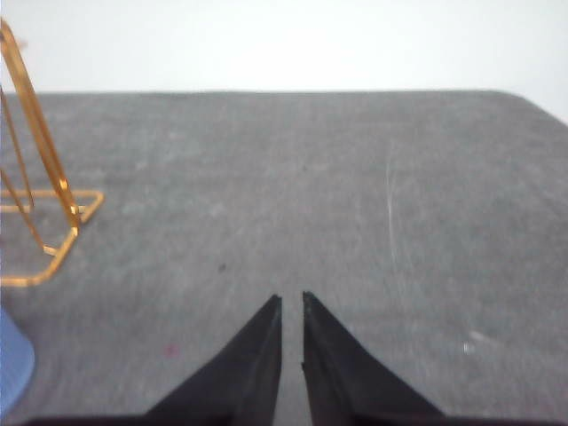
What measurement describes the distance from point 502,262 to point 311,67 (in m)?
0.463

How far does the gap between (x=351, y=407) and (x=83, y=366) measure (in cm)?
22.4

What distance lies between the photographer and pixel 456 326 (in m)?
0.263

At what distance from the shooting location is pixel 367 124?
0.562 meters

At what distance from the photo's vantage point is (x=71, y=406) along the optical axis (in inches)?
8.60

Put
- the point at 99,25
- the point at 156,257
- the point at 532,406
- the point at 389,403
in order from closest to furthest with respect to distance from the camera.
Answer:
the point at 389,403 → the point at 532,406 → the point at 156,257 → the point at 99,25

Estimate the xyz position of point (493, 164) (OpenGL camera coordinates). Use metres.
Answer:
(0.229, 0.053, -0.456)

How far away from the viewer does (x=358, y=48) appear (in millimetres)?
645

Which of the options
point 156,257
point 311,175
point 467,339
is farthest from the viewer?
point 311,175

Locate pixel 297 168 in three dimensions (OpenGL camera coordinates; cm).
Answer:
(0.7, 4.9, -45.1)

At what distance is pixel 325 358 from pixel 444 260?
25.8cm

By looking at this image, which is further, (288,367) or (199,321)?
(199,321)

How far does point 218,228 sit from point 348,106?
359 millimetres

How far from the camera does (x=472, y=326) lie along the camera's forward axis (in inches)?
10.37

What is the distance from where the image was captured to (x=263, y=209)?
0.380m

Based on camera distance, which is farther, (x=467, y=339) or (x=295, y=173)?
(x=295, y=173)

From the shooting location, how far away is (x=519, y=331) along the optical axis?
260 mm

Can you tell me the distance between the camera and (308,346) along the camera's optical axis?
0.339ft

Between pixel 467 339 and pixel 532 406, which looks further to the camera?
pixel 467 339

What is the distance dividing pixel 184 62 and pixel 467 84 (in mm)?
472

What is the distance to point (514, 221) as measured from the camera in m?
0.362

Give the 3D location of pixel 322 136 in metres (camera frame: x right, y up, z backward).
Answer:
(0.041, 0.100, -0.527)

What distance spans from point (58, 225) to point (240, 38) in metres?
0.422
